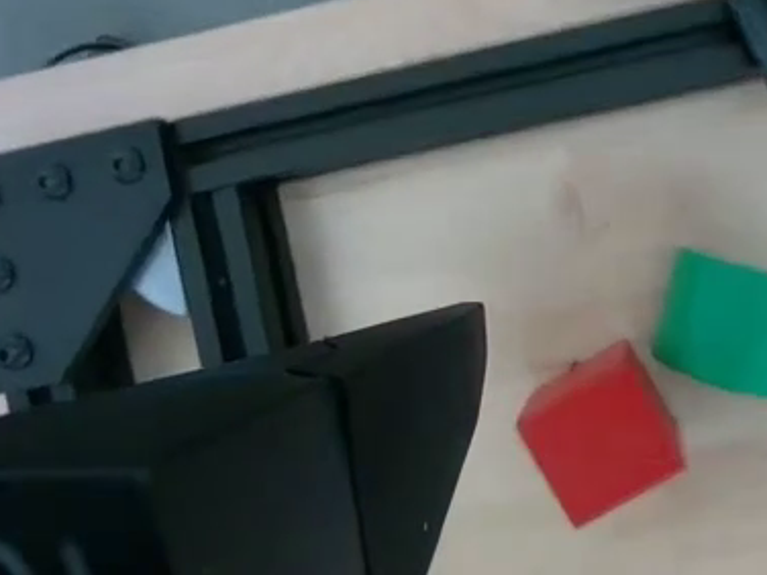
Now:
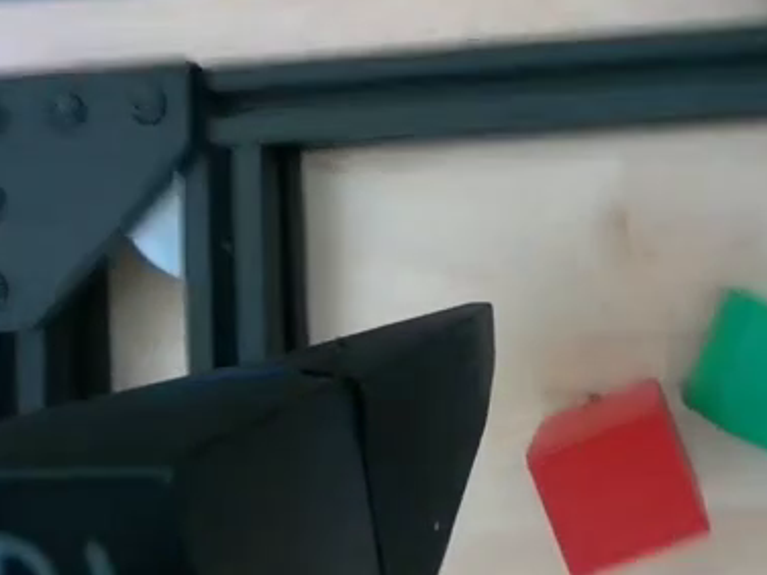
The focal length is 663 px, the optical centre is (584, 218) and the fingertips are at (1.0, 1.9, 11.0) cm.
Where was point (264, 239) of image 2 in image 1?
[255, 271]
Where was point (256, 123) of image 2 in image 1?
[228, 166]
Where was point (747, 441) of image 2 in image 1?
[716, 387]
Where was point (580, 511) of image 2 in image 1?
[572, 467]
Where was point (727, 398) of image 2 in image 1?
[694, 350]
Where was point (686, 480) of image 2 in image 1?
[666, 429]
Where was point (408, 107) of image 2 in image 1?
[365, 131]
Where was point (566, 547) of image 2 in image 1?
[563, 500]
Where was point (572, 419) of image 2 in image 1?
[555, 386]
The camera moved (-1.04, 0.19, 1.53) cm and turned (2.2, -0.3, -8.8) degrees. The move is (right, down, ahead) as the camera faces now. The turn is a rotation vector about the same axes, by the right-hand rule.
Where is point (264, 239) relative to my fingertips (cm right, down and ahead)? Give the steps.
Same point in image 1: (255, 271)
Lens distortion: small
Corrected for the turn = (255, 271) rotated by (-2.2, 0.3, 8.8) degrees = (252, 246)
Shift in x = 252 − 264 = -12 px
Pixels from centre = 252 − 584 = -332 px
Depth = (focal length × move right − pixels from centre × move ahead) / shift = (663 × (-1.04) − (-332) × 1.53) / (-12) = (-689.52 − (-507.96)) / (-12) = -181.56 / (-12) = 15.1 cm
Right of the camera = (x − centre x) × depth / focal length = (264 − 584) × 15.1 / 663 = -7.3 cm
Down from the camera = (y − centre y) × depth / focal length = (239 − 218) × 15.1 / 663 = 0.5 cm
Offset = (right, down, depth) − fingertips = (-7.3, 0.5, 15.1) − (1.0, 1.9, 11.0) = (-8.3, -1.4, 4.1) cm
Between the fingers? no
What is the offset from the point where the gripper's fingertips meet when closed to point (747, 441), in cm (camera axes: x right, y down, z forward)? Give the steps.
Same point in image 1: (716, 387)
Lens distortion: small
Corrected for the turn = (716, 387) rotated by (-2.2, 0.3, 8.8) degrees = (691, 433)
Shift in x = 691 − 747 = -56 px
Pixels from centre = 691 − 584 = 107 px
Depth = (focal length × move right − pixels from centre × move ahead) / shift = (663 × (-1.04) − 107 × 1.53) / (-56) = (-689.52 − 163.71) / (-56) = -853.23 / (-56) = 15.2 cm
Right of the camera = (x − centre x) × depth / focal length = (747 − 584) × 15.2 / 663 = 3.7 cm
Down from the camera = (y − centre y) × depth / focal length = (441 − 218) × 15.2 / 663 = 5.1 cm
Offset = (right, down, depth) − fingertips = (3.7, 5.1, 15.2) − (1.0, 1.9, 11.0) = (2.7, 3.2, 4.2) cm
Between the fingers? no
